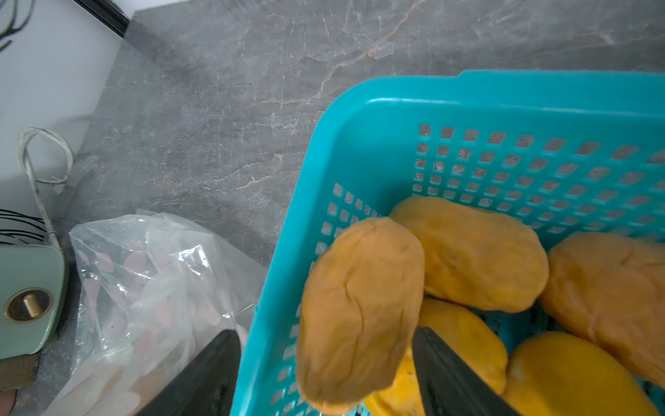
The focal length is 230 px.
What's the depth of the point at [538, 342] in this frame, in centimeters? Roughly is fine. I'd say 12 centimeters.
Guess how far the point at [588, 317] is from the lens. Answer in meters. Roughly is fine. It's roughly 0.11 meters from the lens.
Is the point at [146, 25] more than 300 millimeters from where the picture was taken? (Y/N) Y
